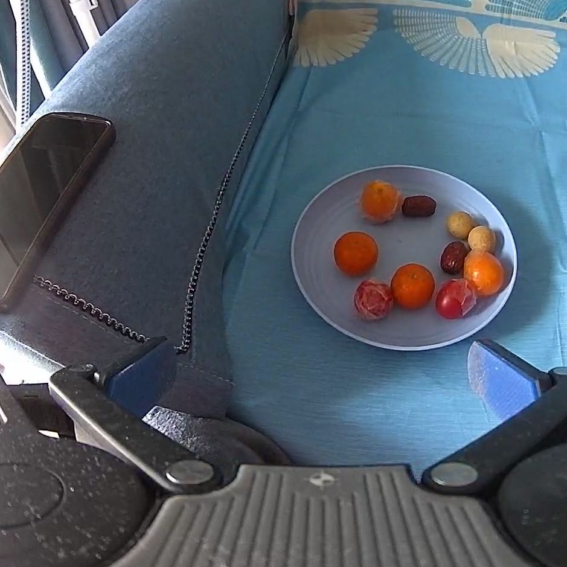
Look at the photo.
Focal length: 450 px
Edge to edge, the red fruit at pixel (457, 297) spans 3 centimeters.
Measured from the camera, the dark phone at pixel (0, 240) is 23 centimeters away.
